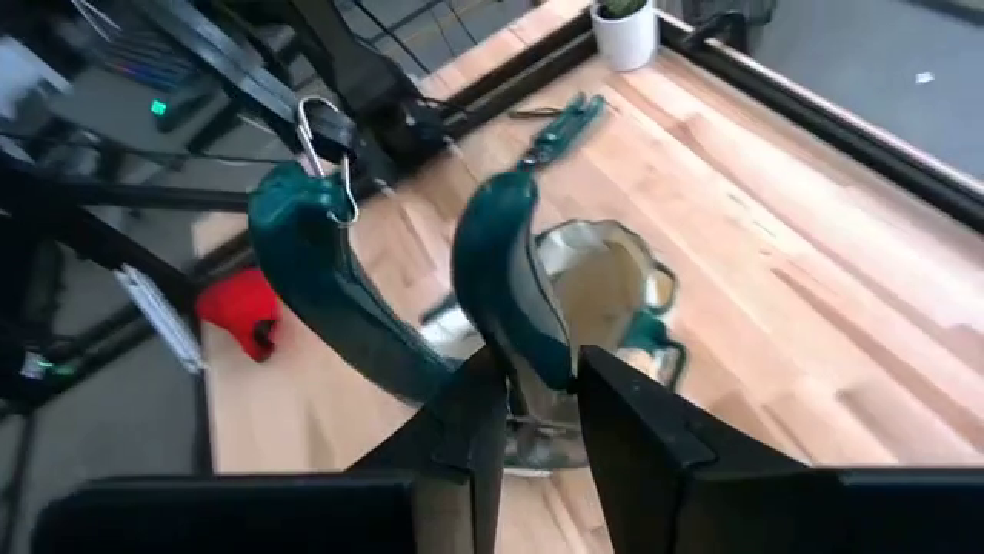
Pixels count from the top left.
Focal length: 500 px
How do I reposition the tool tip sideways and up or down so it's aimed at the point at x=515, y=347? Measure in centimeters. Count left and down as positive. (0.8, -1.0)
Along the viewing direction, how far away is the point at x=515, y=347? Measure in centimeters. 9.3
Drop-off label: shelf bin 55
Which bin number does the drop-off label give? The drop-off label gives bin number 55.
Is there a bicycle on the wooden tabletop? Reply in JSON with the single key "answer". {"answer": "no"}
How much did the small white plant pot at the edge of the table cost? The photo doesn't show what the pot cost, so I can't tell.
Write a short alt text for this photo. A black gripper reaches over a wooden tabletop with dark green curved objects, a metal clip and a small potted plant.
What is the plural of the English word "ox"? Oxen
